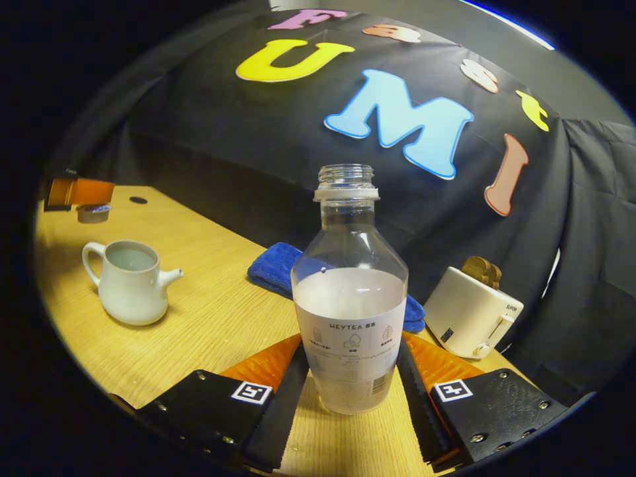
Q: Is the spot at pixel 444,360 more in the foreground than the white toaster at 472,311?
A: yes
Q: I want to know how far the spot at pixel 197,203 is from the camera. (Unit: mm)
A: approx. 505mm
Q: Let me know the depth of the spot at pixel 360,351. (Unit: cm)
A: approx. 8.4cm
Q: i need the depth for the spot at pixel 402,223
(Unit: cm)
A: approx. 46.4cm
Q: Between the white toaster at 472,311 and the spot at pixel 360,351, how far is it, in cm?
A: approx. 31.6cm
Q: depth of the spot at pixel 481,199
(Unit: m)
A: approx. 0.446m
